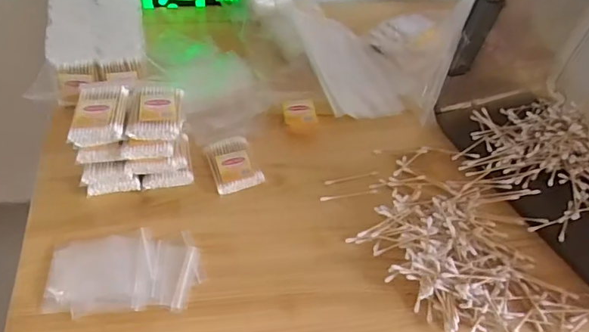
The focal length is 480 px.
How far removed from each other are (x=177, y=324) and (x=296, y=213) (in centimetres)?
18.3

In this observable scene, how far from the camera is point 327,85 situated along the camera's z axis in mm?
680

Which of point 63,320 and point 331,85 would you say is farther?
point 331,85

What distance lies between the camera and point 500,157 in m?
0.626

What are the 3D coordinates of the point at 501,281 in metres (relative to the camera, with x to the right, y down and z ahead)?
(0.214, 0.120, 0.510)

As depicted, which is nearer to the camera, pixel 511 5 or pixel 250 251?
pixel 250 251

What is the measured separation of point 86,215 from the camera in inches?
21.10

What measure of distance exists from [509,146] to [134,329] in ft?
1.644

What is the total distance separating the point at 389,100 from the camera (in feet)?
2.291

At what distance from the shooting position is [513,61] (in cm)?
83.2

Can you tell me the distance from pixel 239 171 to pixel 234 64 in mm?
205

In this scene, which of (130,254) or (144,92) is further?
(144,92)

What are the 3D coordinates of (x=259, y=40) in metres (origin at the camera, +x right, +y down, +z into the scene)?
(-0.055, -0.197, 0.750)

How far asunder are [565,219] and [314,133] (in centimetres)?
31.2

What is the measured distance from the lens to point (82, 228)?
0.524 m

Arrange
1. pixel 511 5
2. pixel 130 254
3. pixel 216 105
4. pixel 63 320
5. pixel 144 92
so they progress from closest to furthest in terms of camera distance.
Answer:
pixel 63 320 → pixel 130 254 → pixel 144 92 → pixel 216 105 → pixel 511 5

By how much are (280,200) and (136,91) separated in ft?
0.704

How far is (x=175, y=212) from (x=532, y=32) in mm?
632

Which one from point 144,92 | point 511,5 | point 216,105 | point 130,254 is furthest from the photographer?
point 511,5

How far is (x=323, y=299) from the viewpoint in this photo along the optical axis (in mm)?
510

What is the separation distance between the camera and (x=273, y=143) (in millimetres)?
625

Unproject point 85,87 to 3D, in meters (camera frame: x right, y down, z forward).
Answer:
(-0.246, -0.093, 0.558)

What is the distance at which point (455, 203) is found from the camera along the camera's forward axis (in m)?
0.586
